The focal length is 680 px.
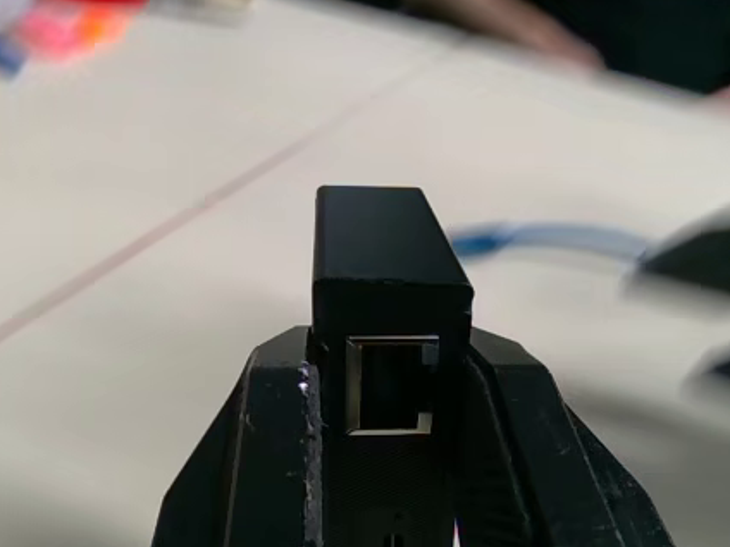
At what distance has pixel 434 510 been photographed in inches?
3.51

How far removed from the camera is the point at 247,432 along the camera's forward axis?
6.7 centimetres

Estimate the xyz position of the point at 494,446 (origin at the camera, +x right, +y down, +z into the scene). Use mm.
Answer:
(13, 18, 71)

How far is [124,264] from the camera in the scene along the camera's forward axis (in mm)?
242

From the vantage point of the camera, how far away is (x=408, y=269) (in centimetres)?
8.7

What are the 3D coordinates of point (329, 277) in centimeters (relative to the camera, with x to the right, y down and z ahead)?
(-0.4, 0.1, 8.3)

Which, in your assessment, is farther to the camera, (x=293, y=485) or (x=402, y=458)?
(x=402, y=458)

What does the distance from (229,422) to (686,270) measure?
0.180 meters

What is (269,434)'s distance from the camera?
6.6 cm

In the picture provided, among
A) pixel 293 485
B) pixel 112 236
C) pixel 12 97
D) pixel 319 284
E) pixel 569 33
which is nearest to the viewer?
pixel 293 485

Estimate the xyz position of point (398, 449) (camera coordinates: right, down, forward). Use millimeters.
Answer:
(4, 23, 87)

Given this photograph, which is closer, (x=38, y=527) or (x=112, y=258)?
(x=38, y=527)

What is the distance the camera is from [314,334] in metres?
0.085

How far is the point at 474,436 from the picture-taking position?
0.261 ft

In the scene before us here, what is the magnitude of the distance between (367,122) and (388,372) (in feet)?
1.137

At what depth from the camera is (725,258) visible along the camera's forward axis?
21.0 centimetres

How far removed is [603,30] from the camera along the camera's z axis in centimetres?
93.4

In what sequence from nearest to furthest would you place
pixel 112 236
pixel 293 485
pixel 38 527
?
pixel 293 485 → pixel 38 527 → pixel 112 236

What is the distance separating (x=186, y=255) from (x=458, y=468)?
189 mm

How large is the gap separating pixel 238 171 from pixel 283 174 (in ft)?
0.072

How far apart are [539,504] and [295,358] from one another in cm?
3.2

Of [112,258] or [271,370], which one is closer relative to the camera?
[271,370]
